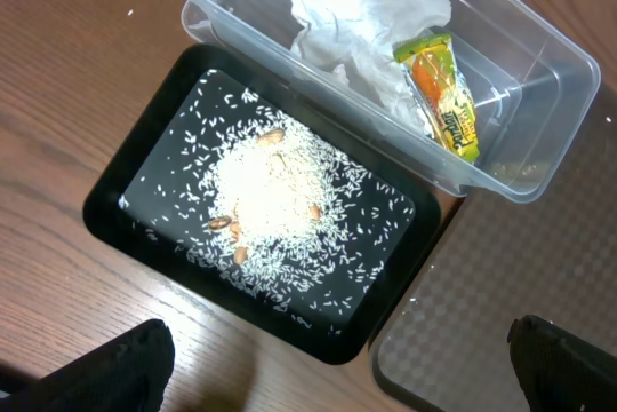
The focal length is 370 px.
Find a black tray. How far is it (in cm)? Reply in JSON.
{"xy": [337, 335], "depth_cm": 37.8}
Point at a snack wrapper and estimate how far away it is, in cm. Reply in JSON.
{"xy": [423, 56], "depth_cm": 32.8}
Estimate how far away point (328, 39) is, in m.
0.324
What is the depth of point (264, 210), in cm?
35.7
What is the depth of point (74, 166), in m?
0.328
